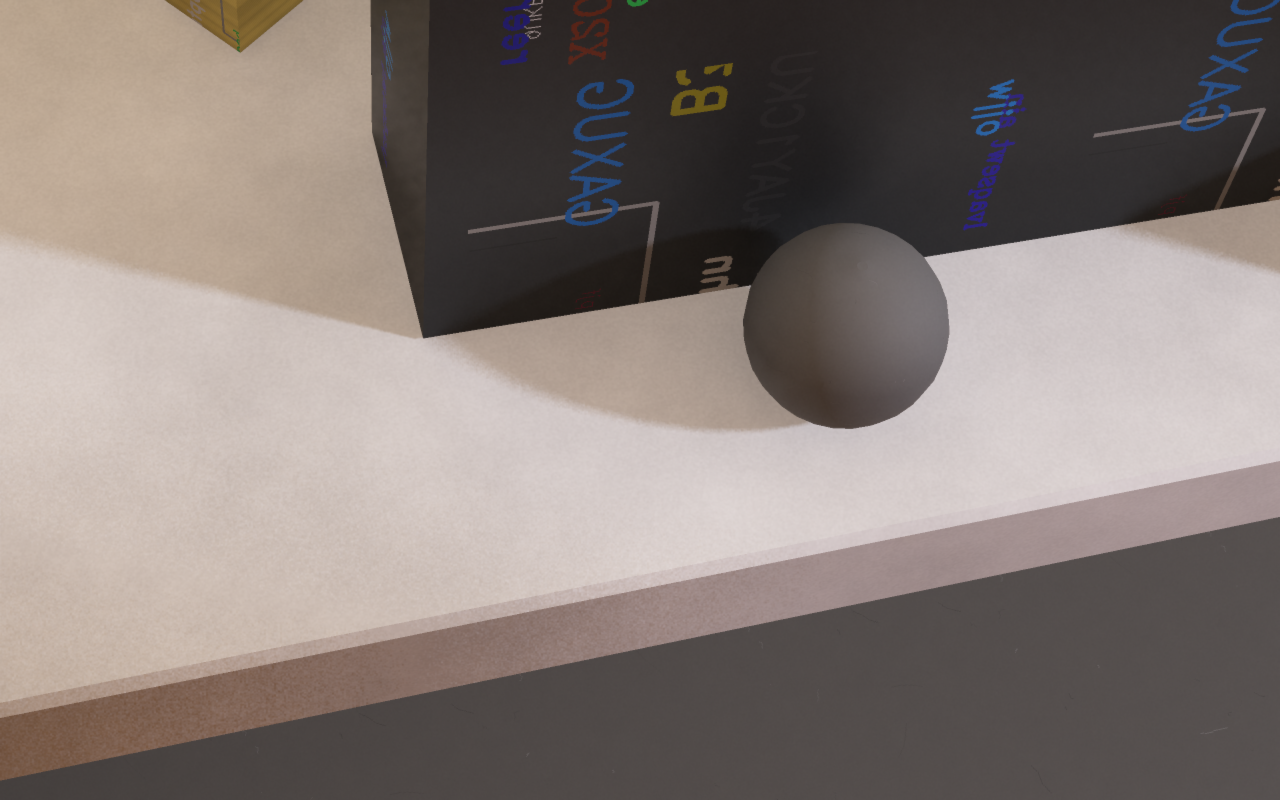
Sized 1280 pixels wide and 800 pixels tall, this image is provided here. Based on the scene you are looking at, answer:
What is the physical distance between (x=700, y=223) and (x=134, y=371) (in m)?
0.11

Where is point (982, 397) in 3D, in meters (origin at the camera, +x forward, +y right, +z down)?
(0.497, 0.069, -0.001)

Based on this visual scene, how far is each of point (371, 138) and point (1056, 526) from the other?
16.3cm

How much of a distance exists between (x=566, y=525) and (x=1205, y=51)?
0.502 feet

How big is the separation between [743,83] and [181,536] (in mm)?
135

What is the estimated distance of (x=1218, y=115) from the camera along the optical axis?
1.627 ft

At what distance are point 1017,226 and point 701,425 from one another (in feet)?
0.27

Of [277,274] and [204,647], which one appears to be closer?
[204,647]

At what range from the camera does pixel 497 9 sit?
414 millimetres

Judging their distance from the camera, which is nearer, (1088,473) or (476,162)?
(476,162)

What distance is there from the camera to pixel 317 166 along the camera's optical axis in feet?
1.69

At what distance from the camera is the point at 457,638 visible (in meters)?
0.47

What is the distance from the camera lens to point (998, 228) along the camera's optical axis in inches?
20.12

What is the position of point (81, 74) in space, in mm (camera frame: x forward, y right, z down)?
(521, -118, -69)

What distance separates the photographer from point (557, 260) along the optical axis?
48.1 cm

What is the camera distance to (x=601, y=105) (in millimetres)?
443

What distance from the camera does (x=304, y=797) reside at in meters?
1.32

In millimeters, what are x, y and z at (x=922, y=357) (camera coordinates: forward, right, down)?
(466, 53, -8)

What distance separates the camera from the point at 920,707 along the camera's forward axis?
138.4cm

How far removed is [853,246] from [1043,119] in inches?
1.93
